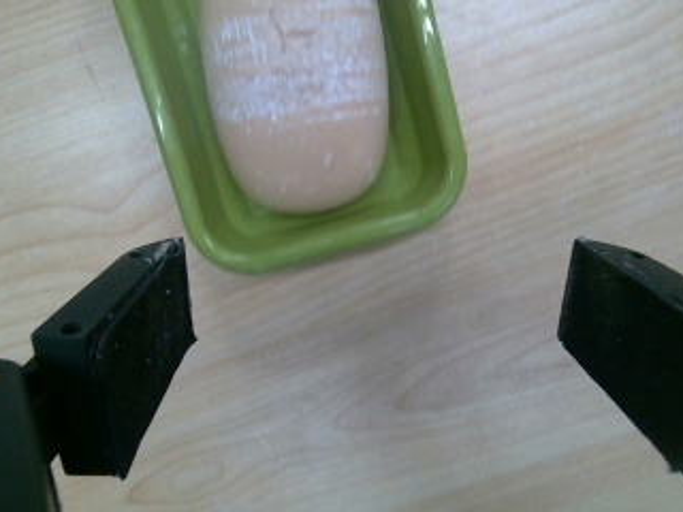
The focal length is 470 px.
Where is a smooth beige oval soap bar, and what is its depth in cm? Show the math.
Pixel: (293, 50)
Opposite edges: (212, 106), (387, 106)
Span in pixels = 387 - 212 = 175 px
Actual span ≈ 5.5 cm
Depth = focal length × actual span / span in pixels = 470 × 5.5 / 175 = 14.8 cm
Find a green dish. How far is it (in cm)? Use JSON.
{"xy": [250, 240], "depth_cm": 15.9}
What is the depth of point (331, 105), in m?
0.140
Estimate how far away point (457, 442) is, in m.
0.199
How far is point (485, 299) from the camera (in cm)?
18.9
